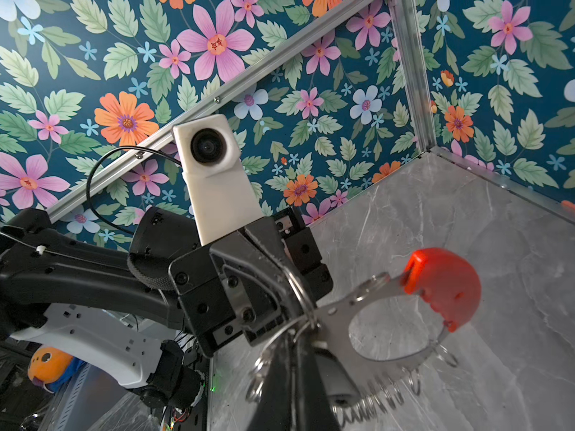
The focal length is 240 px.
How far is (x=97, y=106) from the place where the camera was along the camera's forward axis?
0.508 metres

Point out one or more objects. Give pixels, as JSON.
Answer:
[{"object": "silver split ring", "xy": [256, 372]}, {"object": "keys", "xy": [337, 376]}, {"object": "keyring", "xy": [335, 315]}]

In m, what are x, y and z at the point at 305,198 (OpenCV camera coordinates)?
(0.057, -0.049, 0.735)

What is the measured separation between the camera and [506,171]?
50.2cm

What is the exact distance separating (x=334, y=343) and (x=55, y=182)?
731 millimetres

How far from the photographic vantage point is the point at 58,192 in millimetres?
573

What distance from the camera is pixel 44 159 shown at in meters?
0.535

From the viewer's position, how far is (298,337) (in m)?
0.089

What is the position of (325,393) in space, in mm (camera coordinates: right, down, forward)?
(10, 46, 68)

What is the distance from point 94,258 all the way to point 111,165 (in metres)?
0.375

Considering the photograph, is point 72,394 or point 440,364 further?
point 72,394

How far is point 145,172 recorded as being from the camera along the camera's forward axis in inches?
23.51

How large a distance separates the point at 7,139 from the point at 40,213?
0.398 meters

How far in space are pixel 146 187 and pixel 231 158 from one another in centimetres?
56.2

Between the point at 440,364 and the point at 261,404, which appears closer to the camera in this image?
the point at 261,404

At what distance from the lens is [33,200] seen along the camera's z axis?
0.571 m

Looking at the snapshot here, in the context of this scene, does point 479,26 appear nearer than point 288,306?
No

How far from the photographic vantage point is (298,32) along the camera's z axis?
20.15 inches
